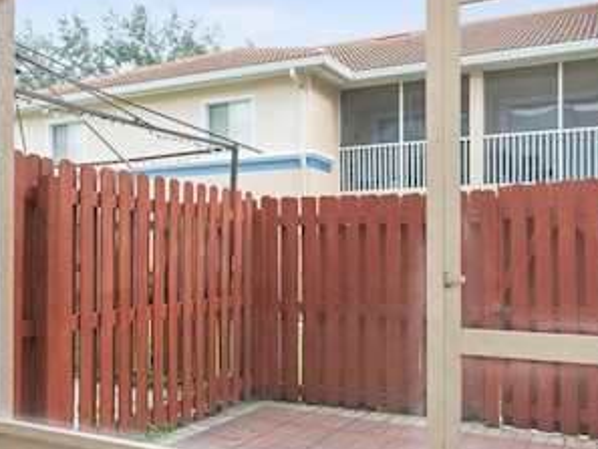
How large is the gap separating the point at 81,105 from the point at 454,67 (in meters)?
2.72

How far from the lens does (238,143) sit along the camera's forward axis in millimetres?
4869

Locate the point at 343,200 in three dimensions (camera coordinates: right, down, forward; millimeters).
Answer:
(284, -156, 4319)

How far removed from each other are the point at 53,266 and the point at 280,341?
1887 mm

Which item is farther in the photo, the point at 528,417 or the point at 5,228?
the point at 5,228

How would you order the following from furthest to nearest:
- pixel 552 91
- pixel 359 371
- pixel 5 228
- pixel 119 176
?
pixel 359 371 > pixel 119 176 > pixel 5 228 > pixel 552 91

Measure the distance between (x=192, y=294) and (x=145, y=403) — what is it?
30.4 inches

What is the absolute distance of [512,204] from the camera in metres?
2.12

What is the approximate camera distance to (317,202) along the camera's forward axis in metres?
4.42

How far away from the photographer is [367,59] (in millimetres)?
4343

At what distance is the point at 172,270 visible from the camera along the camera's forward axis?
3891 mm

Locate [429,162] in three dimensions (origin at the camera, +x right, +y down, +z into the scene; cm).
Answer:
(40, -19, 206)

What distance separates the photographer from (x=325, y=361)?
14.1 feet

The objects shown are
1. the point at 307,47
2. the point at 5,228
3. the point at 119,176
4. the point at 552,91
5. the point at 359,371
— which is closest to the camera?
the point at 552,91

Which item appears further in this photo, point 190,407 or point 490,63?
point 190,407

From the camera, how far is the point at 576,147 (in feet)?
6.58

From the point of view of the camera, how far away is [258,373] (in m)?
4.43

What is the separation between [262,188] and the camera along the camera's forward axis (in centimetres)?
464

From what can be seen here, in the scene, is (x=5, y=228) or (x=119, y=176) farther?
(x=119, y=176)

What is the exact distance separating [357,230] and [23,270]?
2.13 meters

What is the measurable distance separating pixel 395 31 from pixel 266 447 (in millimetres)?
2130

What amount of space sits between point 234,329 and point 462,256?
2.61 m

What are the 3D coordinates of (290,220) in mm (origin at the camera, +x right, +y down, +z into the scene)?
(-65, -24, 4474)
